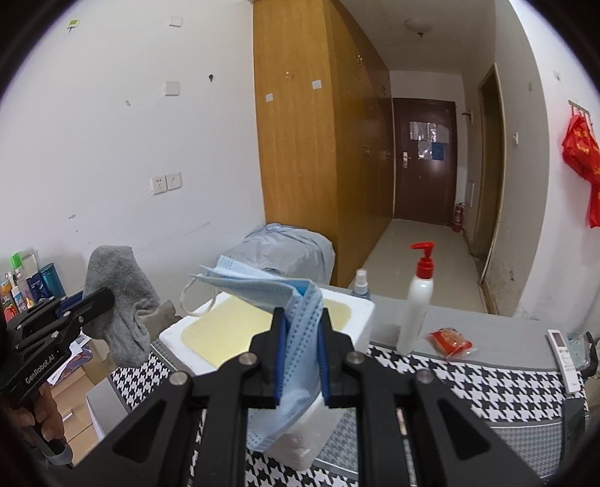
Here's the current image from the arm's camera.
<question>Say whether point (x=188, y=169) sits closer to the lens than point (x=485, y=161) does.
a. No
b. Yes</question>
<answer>b</answer>
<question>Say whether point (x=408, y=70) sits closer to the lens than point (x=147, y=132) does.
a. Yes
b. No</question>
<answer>b</answer>
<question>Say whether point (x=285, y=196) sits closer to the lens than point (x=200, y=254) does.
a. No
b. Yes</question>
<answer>a</answer>
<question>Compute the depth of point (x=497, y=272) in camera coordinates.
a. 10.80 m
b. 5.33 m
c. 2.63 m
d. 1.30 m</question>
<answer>d</answer>
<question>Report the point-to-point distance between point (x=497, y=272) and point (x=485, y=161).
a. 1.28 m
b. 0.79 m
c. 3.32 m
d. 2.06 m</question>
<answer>a</answer>
